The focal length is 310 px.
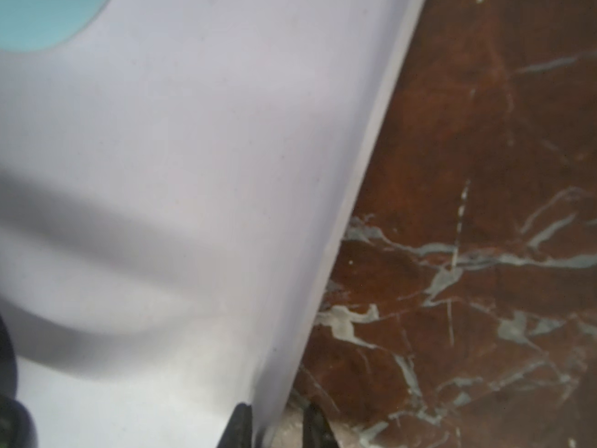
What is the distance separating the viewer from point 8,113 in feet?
0.284

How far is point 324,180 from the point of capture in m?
0.086

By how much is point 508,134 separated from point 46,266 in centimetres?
14.0

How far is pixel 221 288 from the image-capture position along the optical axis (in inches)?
3.62

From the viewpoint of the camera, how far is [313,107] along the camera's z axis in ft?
0.276

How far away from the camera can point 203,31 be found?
82 millimetres

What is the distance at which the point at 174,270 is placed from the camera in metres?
0.092

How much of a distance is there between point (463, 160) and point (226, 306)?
77 mm

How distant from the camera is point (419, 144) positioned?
0.284 ft

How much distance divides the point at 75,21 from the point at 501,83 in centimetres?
11.1

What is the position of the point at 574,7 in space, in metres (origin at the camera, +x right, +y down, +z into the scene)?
(0.064, -0.047, 0.081)

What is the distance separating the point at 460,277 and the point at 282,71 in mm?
72

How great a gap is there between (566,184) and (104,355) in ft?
0.472

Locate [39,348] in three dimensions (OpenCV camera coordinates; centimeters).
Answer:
(-9.1, 4.1, 9.9)

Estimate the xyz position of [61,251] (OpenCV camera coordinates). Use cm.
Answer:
(-7.6, 0.8, 9.3)

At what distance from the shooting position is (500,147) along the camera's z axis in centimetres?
8.5

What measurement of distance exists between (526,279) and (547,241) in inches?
0.42

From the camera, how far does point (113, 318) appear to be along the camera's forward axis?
9.5 cm
